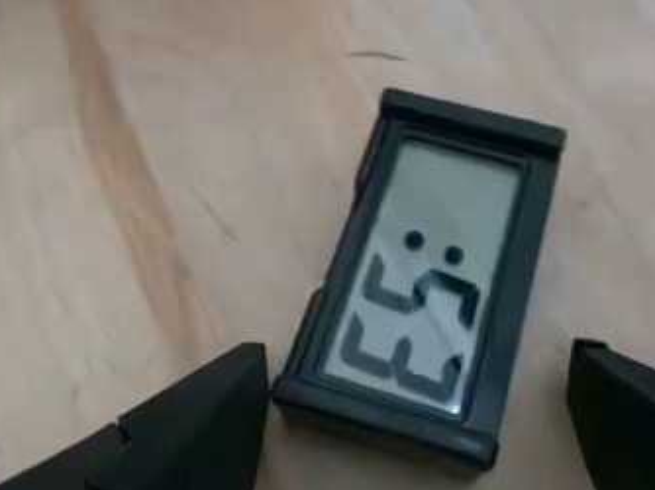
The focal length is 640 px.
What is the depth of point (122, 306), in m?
0.113
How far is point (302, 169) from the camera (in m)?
0.124
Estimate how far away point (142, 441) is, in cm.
6.8
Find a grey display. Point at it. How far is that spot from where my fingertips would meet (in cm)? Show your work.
Where the fingertips would meet: pixel (416, 369), depth ≈ 10.9 cm
Grey display: pixel (426, 306), depth ≈ 10.2 cm
Ahead = object depth - fingertip depth = 10.2 - 10.9 = -0.7 cm
Right of the fingertips ≈ 0.1 cm
Down from the fingertips ≈ -1.1 cm
Distance = √(ahead² + right² + down²) = √((-0.7)² + 0.1² + (-1.1)²) = 1.3 cm
